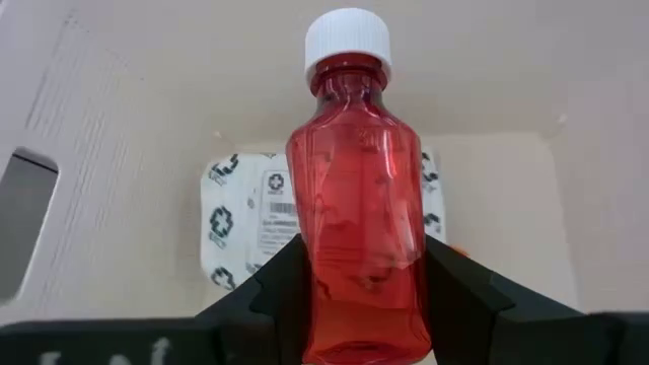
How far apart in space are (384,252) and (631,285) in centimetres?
29.6

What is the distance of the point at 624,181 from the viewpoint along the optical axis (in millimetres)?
285

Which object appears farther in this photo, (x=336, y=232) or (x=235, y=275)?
(x=235, y=275)

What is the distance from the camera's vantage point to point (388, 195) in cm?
8.3

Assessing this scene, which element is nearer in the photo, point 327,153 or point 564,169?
point 327,153

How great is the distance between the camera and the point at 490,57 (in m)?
0.231

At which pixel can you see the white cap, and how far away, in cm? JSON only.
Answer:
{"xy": [349, 46], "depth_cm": 9.1}

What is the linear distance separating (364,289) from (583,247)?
28.9 centimetres

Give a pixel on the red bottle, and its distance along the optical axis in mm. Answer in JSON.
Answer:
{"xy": [356, 204], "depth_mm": 82}

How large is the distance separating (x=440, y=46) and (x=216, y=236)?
0.698ft

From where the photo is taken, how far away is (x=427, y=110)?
287mm

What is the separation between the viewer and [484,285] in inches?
2.69

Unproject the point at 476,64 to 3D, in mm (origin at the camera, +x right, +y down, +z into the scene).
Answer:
(107, -87, 235)

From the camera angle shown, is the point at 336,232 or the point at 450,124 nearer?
the point at 336,232

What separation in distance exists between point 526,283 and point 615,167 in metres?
0.132

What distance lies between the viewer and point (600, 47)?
0.728 ft

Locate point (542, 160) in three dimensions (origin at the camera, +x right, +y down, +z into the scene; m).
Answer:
(0.205, -0.024, 0.310)

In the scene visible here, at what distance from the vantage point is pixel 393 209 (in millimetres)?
83

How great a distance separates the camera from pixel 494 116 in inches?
11.49
